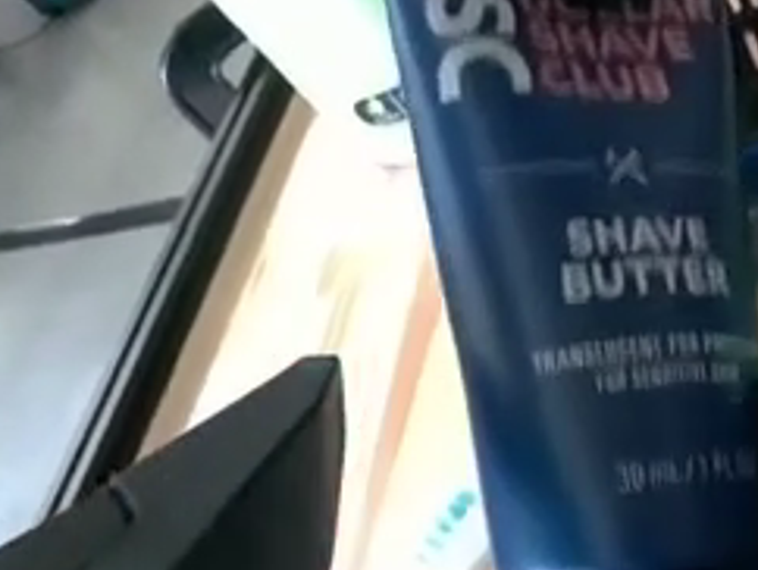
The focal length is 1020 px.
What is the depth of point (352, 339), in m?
0.41
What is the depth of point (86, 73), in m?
3.05
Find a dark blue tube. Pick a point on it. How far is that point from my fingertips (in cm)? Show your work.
Where the fingertips would meet: at (567, 427), depth ≈ 11.0 cm
Dark blue tube: at (590, 305), depth ≈ 10.2 cm
Ahead = object depth - fingertip depth = 10.2 - 11.0 = -0.8 cm
Right of the fingertips ≈ 0.2 cm
Down from the fingertips ≈ -1.4 cm
Straight-line distance = √(ahead² + right² + down²) = √((-0.8)² + 0.2² + (-1.4)²) = 1.6 cm
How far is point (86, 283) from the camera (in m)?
2.33
